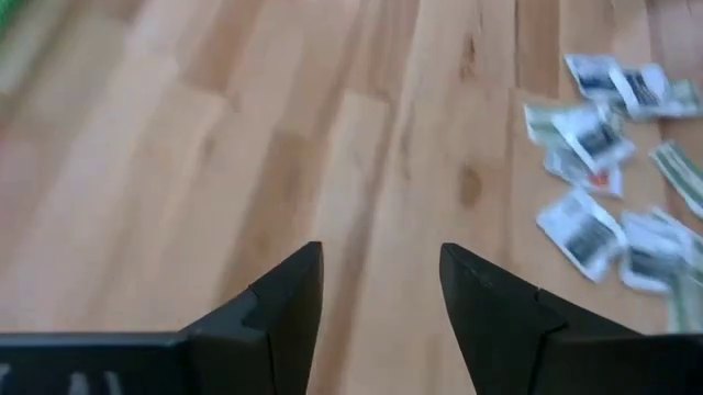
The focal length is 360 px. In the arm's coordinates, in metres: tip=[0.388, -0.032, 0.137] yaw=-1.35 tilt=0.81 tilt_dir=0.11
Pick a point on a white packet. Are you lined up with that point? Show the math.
White packet: pixel (587, 234)
Where the gripper would land, going straight down: (347, 317)
Gap right in the image ≈ 0.173 m
Gap up in the image ≈ 0.060 m
Image right, in the arm's axes = (cos(yaw), sin(yaw)) = (cos(-1.35), sin(-1.35)) = (0.219, -0.976)
Image up, in the arm's axes = (-sin(yaw), cos(yaw)) = (0.976, 0.219)
Move = gap right × image right + gap up × image up = 0.173 × (0.219, -0.976) + 0.060 × (0.976, 0.219) = (0.096, -0.156) m
Goal = tip + move = (0.388, -0.032) + (0.096, -0.156) = (0.484, -0.188) m
Length of the move = √(0.096² + (-0.156)²) = 0.183 m
Lined up (within 0.02 m)? 0.183 ≥ 0.02, so no
